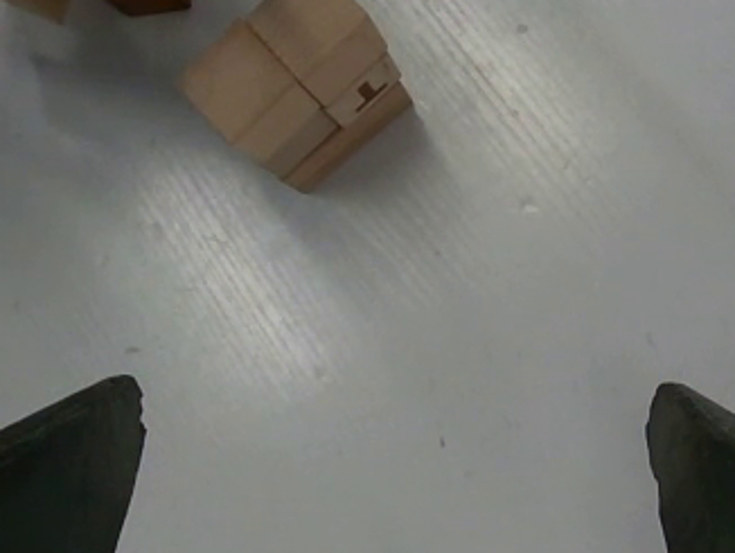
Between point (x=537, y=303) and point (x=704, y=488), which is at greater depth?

point (x=537, y=303)

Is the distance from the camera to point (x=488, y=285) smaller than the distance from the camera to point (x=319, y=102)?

no

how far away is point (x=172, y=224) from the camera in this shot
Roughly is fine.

38 centimeters

